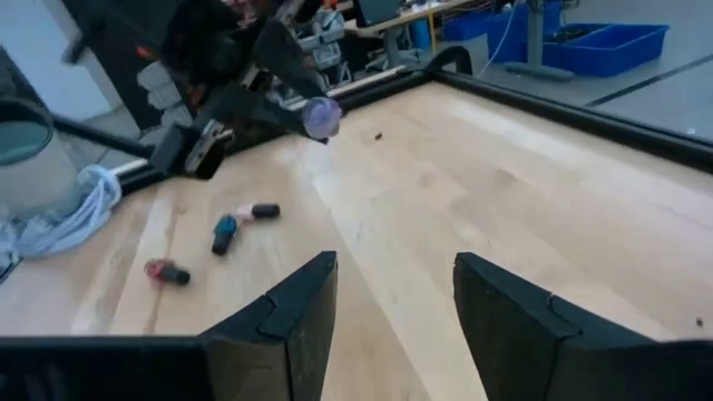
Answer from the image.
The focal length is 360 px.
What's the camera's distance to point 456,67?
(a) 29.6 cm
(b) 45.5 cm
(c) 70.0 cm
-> c
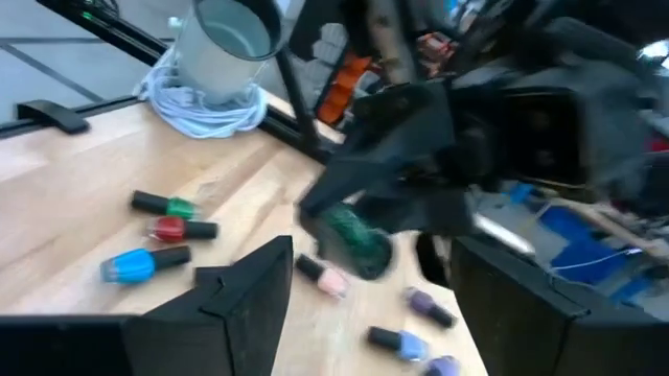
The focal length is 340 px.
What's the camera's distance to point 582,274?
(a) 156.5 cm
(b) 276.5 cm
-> b
